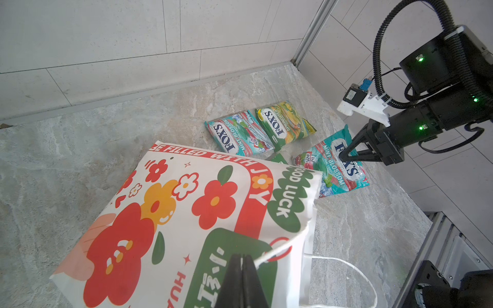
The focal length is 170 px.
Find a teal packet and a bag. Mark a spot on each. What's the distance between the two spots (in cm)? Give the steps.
Teal packet: pixel (344, 175), depth: about 41.0 cm
Bag: pixel (286, 127), depth: about 52.7 cm
Offset in the image plane: about 16.8 cm
Depth offset = 52.7 - 41.0 = 11.7 cm
Straight-line distance = sqrt(offset in the image plane^2 + depth offset^2) = sqrt(16.8^2 + 11.7^2) = 20.5 cm
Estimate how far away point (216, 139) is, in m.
0.450
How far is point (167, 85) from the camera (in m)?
0.505
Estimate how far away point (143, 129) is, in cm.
40.8
